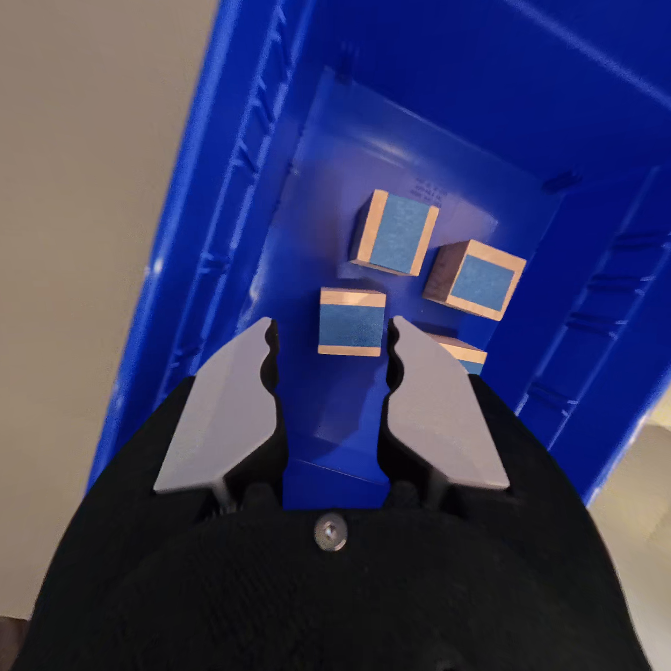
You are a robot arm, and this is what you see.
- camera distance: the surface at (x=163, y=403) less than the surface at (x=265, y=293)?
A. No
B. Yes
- B. Yes
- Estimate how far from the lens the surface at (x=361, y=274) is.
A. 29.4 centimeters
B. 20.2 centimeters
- B. 20.2 centimeters
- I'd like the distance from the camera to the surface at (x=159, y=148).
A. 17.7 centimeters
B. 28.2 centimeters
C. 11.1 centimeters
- A. 17.7 centimeters
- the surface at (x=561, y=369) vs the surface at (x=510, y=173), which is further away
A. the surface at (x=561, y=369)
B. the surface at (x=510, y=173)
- B. the surface at (x=510, y=173)
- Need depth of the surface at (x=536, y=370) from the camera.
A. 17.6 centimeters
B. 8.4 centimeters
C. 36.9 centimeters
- A. 17.6 centimeters
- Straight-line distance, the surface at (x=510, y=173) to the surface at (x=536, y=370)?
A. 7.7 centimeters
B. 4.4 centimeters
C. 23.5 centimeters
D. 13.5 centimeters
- D. 13.5 centimeters
